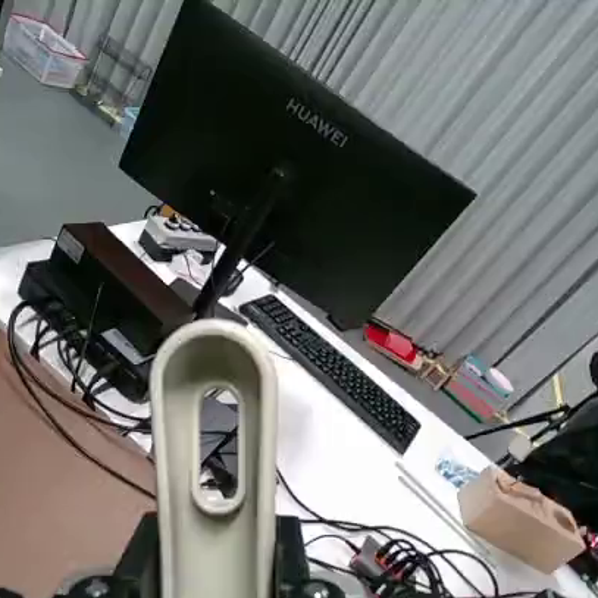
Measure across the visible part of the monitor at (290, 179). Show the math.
Real span: about 51.9 cm
Edges: (153, 80), (411, 267)
Apparent span = sqrt((411 - 153)^2 + (267 - 80)^2) = 319 px
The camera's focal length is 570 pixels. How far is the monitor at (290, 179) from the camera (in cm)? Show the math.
Distance = focal length * real span / apparent span = 570 * 51.9 / 319 = 92.7 cm
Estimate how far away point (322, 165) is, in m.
0.897
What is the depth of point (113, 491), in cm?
68.9
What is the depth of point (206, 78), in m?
0.883
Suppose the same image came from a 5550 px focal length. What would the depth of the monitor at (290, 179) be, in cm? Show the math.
Distance = focal length * real span / apparent span = 5550 * 51.9 / 319 = 903.0 cm
